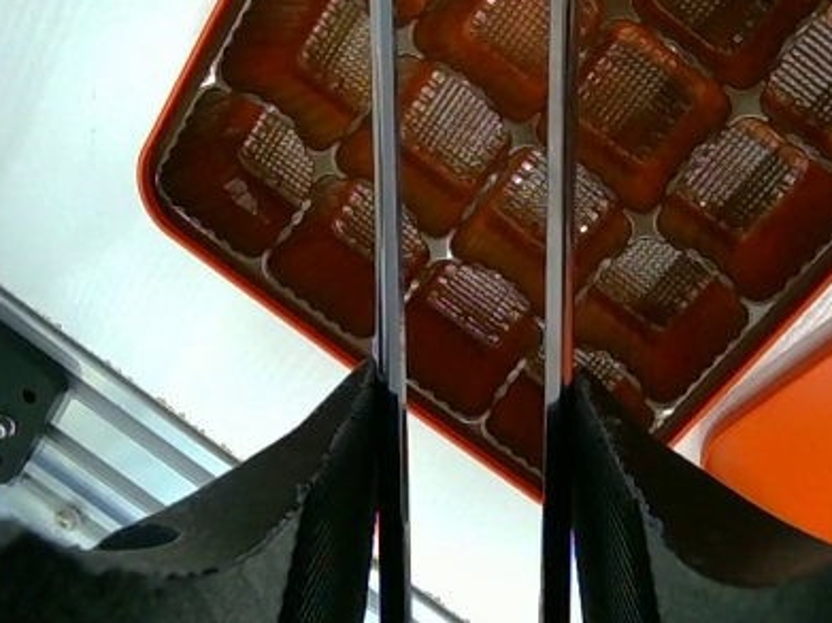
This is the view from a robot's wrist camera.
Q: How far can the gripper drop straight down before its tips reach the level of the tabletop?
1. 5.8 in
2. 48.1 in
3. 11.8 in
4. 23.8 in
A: 1.
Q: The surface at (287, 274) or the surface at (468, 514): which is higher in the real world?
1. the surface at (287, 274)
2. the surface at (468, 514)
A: 1.
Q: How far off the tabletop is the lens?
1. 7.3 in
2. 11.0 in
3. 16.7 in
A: 2.
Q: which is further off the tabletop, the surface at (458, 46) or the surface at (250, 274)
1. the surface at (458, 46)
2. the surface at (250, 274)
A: 2.
